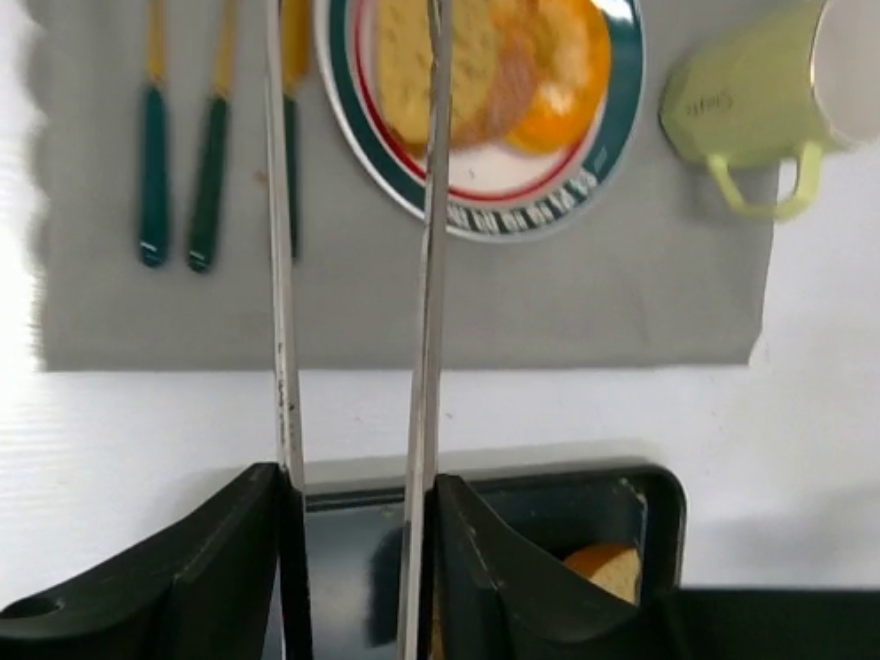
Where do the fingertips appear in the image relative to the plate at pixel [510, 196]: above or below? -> Below.
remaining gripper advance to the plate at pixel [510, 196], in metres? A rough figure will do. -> 0.26 metres.
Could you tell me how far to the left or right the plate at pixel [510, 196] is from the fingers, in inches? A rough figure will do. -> 3 inches to the right.
